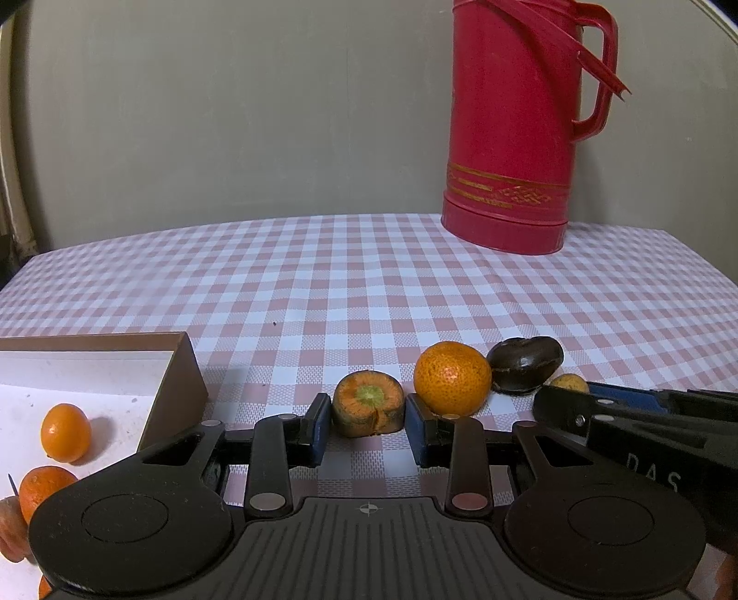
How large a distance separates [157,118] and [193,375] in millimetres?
407

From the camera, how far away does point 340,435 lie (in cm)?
15.1

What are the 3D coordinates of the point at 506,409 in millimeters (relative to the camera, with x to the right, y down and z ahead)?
(73, 48, 168)

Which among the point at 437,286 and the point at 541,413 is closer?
the point at 541,413

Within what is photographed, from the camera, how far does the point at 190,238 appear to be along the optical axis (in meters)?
0.366

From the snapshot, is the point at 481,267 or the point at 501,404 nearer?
the point at 501,404

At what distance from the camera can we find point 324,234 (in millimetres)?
361

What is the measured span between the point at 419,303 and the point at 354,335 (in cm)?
5.9

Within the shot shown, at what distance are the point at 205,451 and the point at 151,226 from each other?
484 millimetres

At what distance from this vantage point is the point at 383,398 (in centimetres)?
14.3

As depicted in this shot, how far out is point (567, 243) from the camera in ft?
1.166

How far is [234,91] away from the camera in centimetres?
34.1

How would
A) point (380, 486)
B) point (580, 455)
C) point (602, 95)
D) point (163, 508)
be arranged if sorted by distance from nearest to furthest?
point (163, 508)
point (580, 455)
point (380, 486)
point (602, 95)

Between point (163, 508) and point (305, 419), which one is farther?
point (305, 419)

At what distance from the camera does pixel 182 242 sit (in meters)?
0.356

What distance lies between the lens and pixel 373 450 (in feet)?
0.487

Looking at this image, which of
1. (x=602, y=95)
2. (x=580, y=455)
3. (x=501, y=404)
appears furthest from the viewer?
(x=602, y=95)

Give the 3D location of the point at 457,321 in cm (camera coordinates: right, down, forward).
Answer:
(6.2, 0.3, 23.3)

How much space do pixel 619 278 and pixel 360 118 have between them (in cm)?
35.2

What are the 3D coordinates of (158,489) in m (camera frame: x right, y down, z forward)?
(-0.044, 0.036, 0.057)

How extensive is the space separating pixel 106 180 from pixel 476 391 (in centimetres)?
55.8

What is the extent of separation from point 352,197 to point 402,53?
205 mm

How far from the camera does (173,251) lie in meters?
0.338
